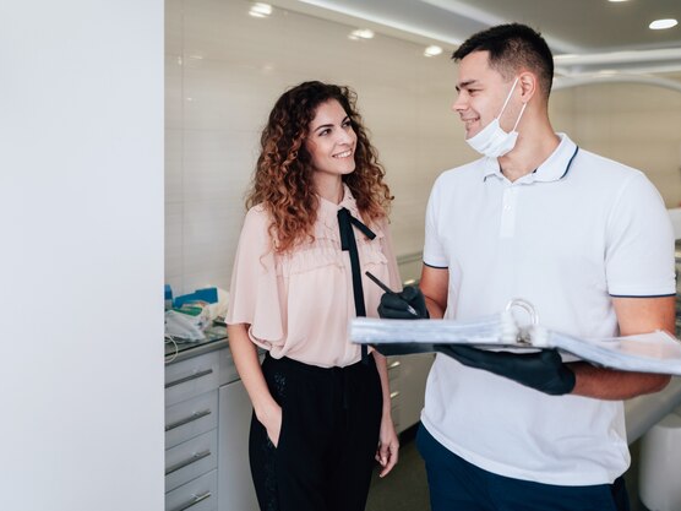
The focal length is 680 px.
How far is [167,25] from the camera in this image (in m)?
2.75

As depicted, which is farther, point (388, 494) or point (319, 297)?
point (388, 494)

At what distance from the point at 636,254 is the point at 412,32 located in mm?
3334

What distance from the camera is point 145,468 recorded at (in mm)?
1751

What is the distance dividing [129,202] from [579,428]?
3.70 ft

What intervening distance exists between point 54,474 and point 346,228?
3.27ft

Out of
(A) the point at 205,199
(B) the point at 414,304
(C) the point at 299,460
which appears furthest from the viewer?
(A) the point at 205,199

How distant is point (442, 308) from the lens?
178cm

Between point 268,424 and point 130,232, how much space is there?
691mm

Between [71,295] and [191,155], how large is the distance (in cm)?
146

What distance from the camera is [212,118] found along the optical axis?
2962mm

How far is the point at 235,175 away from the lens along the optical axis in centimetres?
309

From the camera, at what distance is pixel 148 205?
5.40 feet

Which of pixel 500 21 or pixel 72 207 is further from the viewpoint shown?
pixel 500 21

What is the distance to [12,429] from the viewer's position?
57.8 inches

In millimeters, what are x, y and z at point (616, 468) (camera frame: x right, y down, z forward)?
(577, 446, 1405)

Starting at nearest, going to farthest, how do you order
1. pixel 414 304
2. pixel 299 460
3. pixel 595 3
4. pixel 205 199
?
pixel 414 304 → pixel 299 460 → pixel 205 199 → pixel 595 3

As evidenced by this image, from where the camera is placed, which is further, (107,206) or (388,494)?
(388,494)

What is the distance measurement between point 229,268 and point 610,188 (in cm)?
207

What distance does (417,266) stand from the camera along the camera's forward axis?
431 centimetres

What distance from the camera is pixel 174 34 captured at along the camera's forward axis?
2.78 m

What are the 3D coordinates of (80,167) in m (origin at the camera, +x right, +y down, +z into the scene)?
(-0.57, -0.19, 1.51)

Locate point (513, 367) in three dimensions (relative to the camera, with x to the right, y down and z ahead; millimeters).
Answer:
(279, 179, 1084)
